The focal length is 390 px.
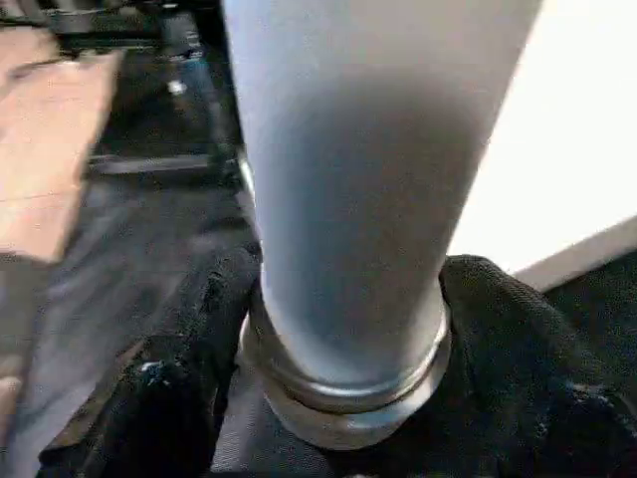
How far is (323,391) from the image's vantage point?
88mm

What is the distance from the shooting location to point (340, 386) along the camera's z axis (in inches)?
3.48

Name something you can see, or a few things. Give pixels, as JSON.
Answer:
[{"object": "leg", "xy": [348, 199]}]
